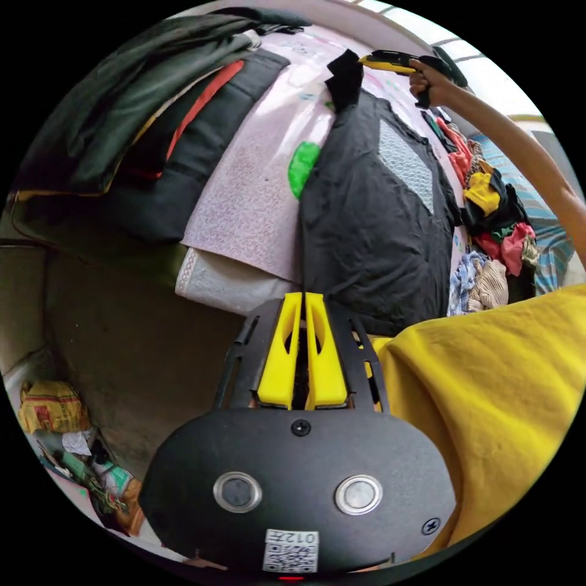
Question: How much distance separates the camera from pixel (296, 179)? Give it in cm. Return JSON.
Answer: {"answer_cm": 26.0}

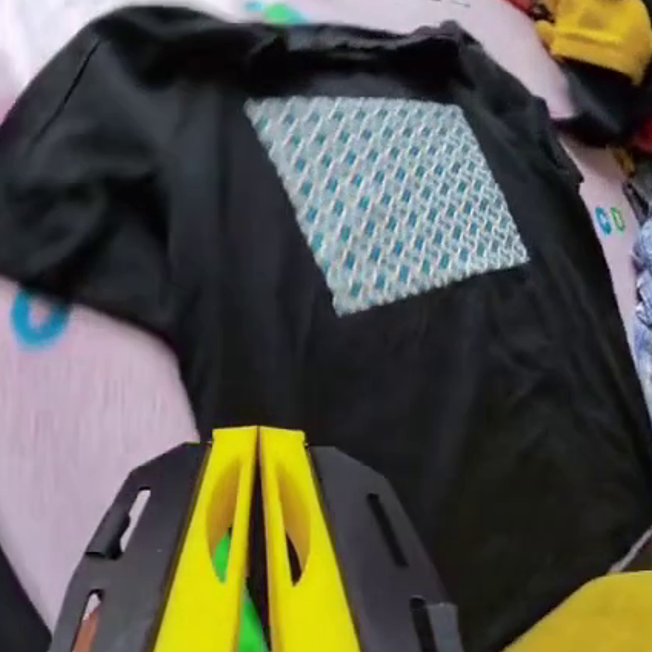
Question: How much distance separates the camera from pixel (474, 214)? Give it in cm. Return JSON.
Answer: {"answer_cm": 50.0}

